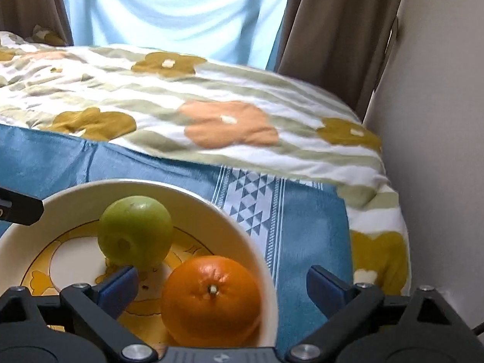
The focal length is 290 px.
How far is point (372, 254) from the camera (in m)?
0.477
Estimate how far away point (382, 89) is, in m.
1.065
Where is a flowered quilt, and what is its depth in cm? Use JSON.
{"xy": [162, 104], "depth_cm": 78.6}
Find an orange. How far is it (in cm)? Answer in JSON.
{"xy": [211, 298], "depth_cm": 14.7}
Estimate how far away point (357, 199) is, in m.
0.598
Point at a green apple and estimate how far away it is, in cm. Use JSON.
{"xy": [136, 227], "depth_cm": 17.9}
